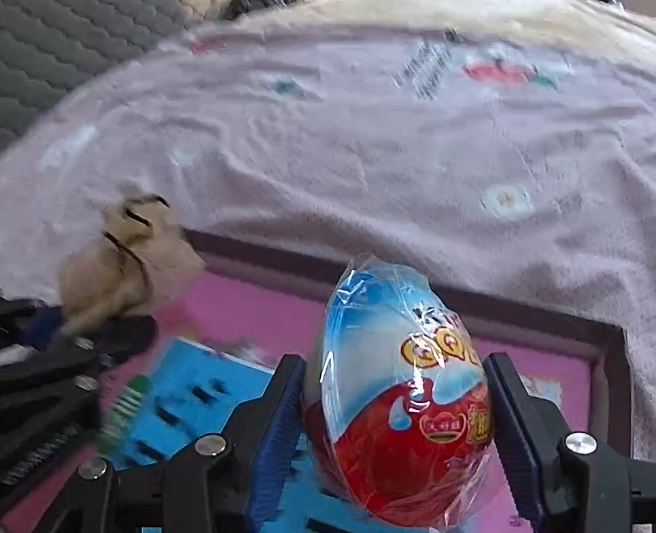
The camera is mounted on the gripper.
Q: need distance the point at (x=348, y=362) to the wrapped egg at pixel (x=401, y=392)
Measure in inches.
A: Roughly 0.5 inches.
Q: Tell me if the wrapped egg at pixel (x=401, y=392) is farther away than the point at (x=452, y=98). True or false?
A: False.
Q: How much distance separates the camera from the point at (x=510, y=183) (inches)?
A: Roughly 10.6 inches.
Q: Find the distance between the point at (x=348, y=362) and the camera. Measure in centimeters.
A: Roughly 9.1 centimeters.
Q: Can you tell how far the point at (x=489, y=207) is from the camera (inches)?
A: Roughly 10.2 inches.
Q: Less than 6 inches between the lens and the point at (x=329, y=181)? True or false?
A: False.
